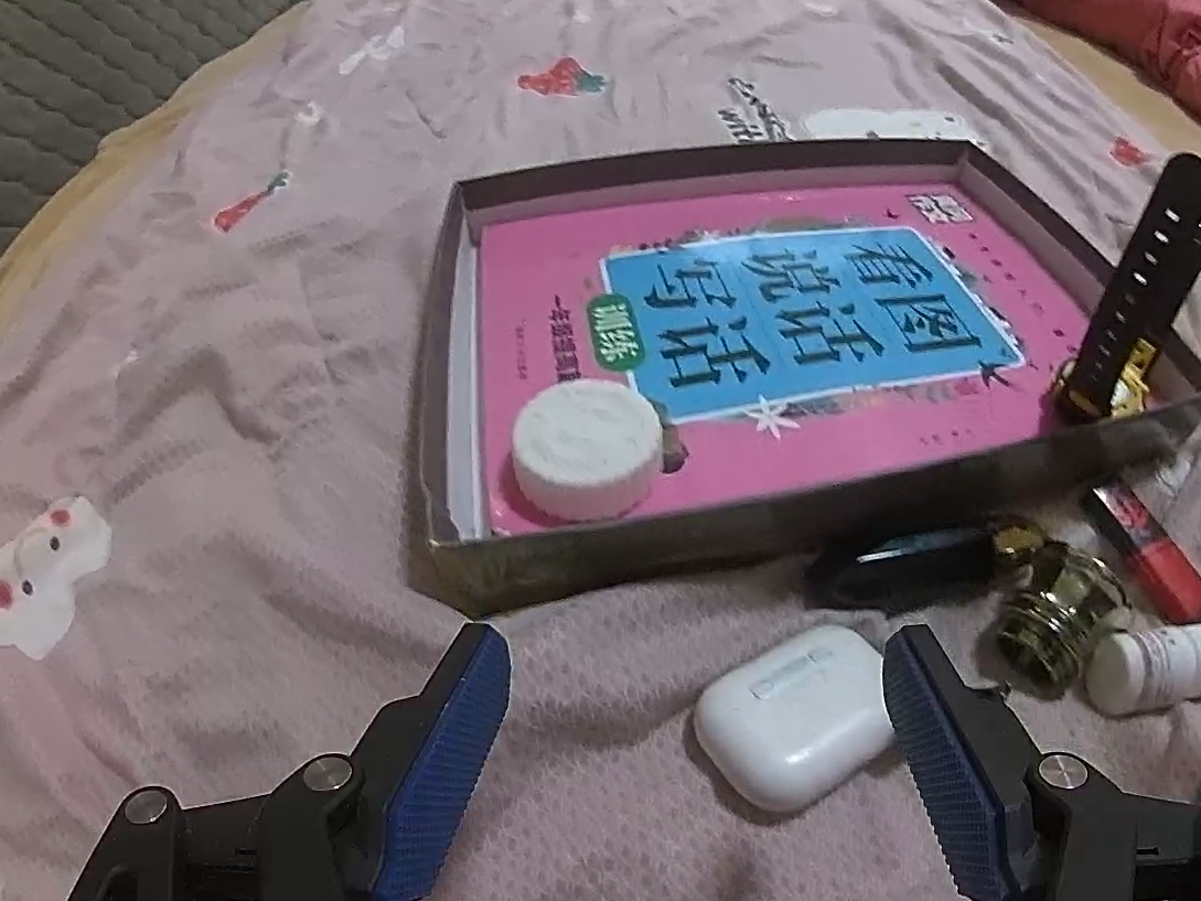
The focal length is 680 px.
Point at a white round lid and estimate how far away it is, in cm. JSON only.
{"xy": [585, 449], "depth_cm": 21.2}
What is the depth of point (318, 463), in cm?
23.0
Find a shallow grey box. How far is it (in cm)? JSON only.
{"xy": [602, 556], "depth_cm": 19.0}
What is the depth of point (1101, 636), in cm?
18.4
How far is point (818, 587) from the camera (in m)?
0.209
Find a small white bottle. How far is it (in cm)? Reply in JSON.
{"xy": [1155, 669], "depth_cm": 17.1}
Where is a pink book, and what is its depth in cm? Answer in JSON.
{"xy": [824, 419], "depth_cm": 24.7}
